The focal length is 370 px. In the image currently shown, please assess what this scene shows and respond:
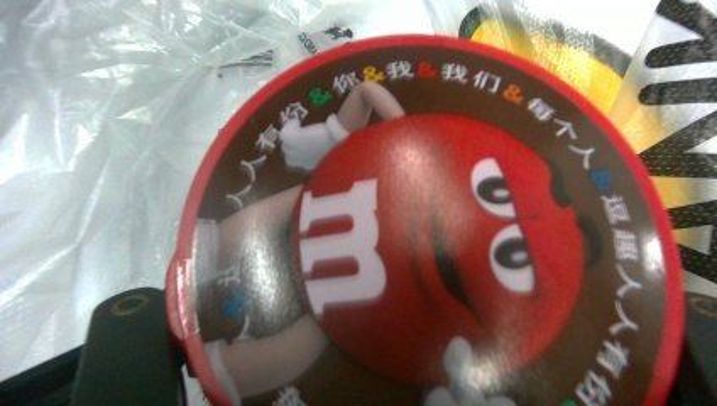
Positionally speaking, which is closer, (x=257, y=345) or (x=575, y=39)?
(x=257, y=345)

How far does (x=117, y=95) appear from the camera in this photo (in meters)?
0.09

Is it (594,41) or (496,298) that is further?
(594,41)

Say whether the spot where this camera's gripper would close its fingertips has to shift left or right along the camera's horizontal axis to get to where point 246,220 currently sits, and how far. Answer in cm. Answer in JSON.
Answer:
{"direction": "left", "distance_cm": 2.2}

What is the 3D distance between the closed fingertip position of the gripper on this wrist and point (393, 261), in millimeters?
73

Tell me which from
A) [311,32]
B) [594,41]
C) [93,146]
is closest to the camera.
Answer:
[93,146]

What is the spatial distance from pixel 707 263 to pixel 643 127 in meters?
0.04

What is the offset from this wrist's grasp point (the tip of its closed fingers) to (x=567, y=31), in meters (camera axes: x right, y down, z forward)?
(0.060, -0.063, 0.008)

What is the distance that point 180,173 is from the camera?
12.4cm

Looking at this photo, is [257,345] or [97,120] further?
[97,120]

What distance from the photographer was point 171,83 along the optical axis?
0.328 ft

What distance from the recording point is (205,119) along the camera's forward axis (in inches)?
5.14

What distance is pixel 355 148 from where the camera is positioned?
44 mm

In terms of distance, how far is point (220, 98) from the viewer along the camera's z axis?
133 mm

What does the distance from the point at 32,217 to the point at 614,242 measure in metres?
0.11

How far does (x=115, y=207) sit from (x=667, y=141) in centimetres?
14.1

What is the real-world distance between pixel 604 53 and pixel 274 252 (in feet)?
0.39

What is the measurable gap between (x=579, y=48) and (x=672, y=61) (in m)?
0.03

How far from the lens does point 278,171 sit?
4.4cm

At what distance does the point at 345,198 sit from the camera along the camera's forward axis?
4.2cm

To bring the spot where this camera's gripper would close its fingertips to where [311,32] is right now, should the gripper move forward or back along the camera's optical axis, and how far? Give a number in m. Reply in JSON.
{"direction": "forward", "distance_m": 0.023}

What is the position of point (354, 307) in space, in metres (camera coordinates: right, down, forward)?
(0.000, 0.011, 0.039)

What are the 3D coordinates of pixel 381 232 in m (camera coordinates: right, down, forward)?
(0.003, 0.003, 0.041)

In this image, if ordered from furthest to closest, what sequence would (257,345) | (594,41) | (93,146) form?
(594,41)
(93,146)
(257,345)

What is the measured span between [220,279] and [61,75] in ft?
0.29

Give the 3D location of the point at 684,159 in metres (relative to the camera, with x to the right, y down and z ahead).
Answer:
(0.079, -0.010, 0.089)

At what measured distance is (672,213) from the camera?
0.09 m
